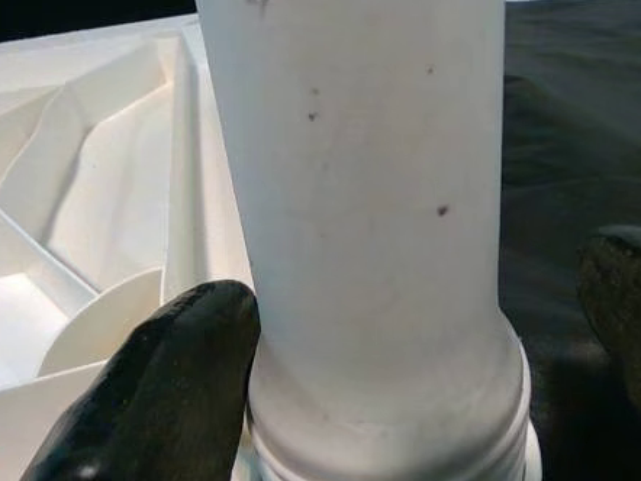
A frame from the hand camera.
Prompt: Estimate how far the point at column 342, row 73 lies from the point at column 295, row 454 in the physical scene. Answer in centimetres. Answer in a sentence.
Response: From the point at column 295, row 454 to the point at column 342, row 73 it is 5.4 cm.

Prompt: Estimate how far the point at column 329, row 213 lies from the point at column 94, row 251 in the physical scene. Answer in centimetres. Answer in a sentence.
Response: From the point at column 94, row 251 to the point at column 329, row 213 it is 19.7 cm.

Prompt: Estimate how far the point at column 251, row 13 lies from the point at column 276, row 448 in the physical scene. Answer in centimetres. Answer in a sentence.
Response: From the point at column 276, row 448 to the point at column 251, row 13 it is 6.0 cm.

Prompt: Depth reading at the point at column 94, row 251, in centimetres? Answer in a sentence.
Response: The distance between the camera and the point at column 94, row 251 comes out to 24.2 cm.

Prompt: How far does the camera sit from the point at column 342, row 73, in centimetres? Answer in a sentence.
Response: The distance between the lens and the point at column 342, row 73 is 6.0 cm.

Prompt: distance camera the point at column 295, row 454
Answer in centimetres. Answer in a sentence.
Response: The point at column 295, row 454 has a depth from the camera of 8.5 cm.

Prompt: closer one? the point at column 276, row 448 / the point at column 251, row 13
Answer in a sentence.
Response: Comparing the point at column 276, row 448 with the point at column 251, row 13, the nearer to the camera is the point at column 251, row 13.

